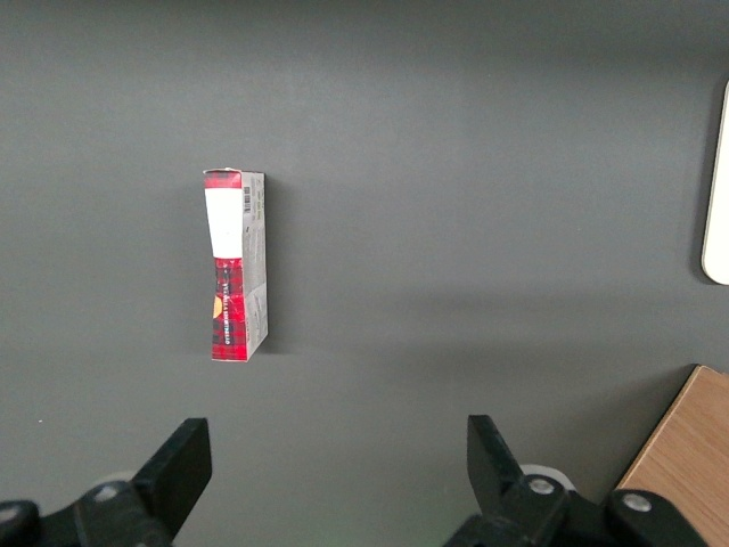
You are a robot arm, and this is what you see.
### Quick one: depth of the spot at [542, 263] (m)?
0.558

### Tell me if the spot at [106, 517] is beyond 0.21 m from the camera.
no

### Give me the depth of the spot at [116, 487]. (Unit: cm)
9.8

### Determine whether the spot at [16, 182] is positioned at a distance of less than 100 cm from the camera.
yes

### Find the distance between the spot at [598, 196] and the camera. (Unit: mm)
541

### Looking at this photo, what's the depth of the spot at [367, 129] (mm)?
523

